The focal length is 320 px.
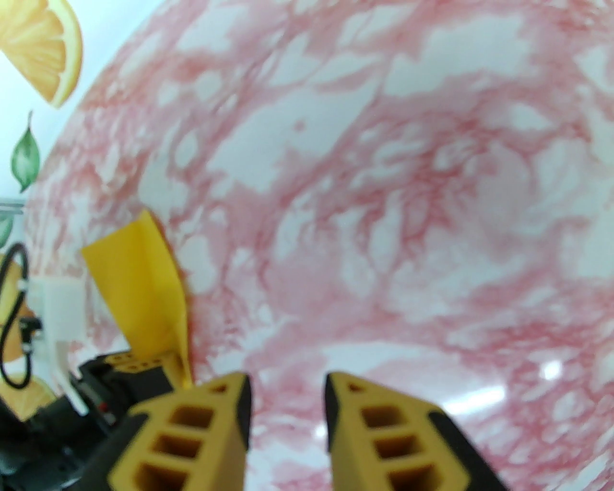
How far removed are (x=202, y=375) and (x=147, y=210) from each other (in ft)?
0.503

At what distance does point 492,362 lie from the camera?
0.136 m

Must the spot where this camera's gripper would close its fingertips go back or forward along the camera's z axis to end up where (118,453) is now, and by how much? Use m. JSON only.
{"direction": "back", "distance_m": 0.046}

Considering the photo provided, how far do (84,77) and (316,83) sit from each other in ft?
1.368

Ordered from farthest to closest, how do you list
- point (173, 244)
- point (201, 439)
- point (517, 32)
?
1. point (173, 244)
2. point (517, 32)
3. point (201, 439)

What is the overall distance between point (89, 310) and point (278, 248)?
0.989 ft

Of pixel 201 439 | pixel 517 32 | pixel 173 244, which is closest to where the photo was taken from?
pixel 201 439

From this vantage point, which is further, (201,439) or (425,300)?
(425,300)

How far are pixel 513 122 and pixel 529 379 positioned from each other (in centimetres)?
14.2

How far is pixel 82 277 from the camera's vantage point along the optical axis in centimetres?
35.1

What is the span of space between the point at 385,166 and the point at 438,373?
0.120 metres

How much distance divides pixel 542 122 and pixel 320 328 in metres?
0.179

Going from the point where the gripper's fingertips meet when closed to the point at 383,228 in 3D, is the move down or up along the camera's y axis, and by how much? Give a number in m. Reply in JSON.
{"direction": "up", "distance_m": 0.052}

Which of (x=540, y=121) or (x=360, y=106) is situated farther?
(x=360, y=106)

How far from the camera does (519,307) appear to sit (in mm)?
130

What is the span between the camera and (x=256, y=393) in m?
0.211

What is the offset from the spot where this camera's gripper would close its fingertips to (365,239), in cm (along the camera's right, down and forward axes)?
(3.9, -4.5, 8.5)

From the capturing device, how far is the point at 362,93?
0.571 feet

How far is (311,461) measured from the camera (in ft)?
0.617

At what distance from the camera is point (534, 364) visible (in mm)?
122

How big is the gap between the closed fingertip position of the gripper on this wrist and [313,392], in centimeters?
11.3

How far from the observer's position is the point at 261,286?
0.682 feet

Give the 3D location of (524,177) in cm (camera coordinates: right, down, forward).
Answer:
(12.2, -2.9, 13.0)

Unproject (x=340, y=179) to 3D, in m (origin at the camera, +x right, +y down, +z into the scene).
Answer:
(0.029, -0.031, 0.182)

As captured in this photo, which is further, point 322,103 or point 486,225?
point 322,103

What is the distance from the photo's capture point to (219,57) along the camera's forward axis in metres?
0.231

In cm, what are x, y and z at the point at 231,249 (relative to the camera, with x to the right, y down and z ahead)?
(-4.1, 1.1, 22.1)
